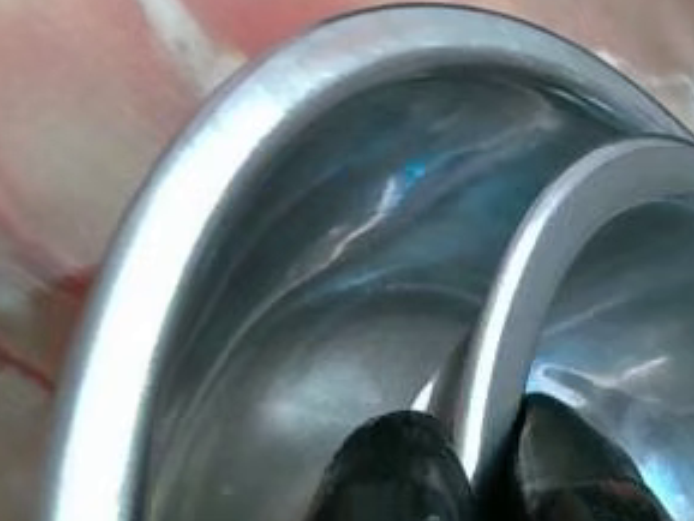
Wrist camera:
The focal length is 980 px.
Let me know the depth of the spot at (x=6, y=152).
12.8 centimeters.

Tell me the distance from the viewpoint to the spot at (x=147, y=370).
9.3 centimeters.

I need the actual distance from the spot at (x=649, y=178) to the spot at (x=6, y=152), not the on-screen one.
8.4 centimeters.

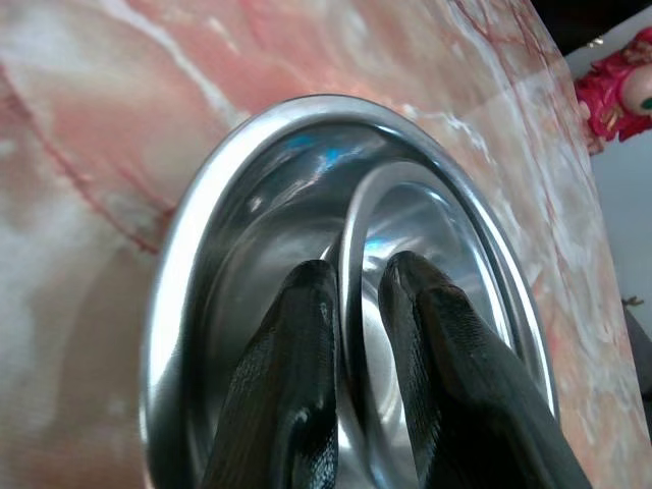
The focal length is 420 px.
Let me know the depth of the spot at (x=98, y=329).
10.2 centimeters.

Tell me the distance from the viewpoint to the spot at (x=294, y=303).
7.4 centimeters.

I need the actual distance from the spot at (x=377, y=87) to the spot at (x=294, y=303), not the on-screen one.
19.5 centimeters.

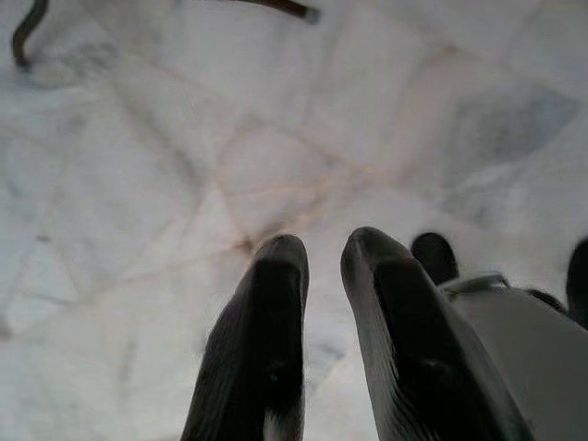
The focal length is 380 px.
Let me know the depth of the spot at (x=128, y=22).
81.3 centimeters.

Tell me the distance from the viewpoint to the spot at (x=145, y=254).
75.5 centimeters.

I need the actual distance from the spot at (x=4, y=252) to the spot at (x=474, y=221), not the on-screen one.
99.3 centimeters.

